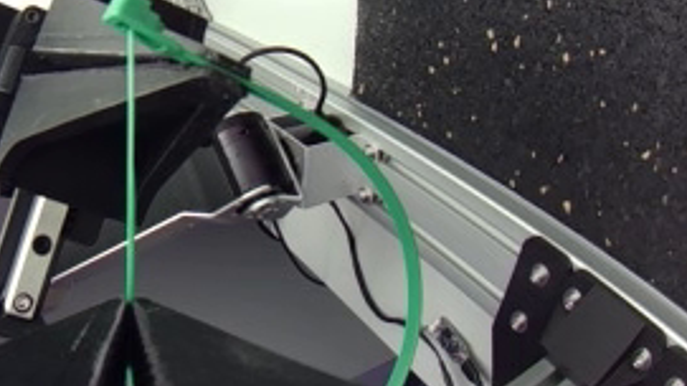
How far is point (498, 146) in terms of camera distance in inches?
15.74

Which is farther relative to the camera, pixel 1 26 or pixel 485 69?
pixel 485 69

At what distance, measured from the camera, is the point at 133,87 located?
10.9cm

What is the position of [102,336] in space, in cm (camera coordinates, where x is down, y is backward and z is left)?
(2.1, -7.7, 3.4)

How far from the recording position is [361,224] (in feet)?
1.887

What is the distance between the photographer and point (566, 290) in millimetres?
340

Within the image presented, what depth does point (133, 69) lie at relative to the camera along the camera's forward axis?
110 mm

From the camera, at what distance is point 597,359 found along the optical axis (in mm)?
284

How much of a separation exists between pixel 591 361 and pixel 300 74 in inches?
15.45

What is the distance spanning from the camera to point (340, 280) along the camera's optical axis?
634mm

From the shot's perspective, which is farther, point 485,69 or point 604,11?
point 485,69

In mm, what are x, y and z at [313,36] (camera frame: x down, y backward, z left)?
(-154, -563, 26)

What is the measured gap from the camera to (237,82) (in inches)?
4.10

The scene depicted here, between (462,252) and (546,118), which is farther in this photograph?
(462,252)

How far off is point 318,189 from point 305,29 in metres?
0.185

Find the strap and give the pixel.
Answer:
[130,163]

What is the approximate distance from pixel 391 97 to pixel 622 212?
0.721ft
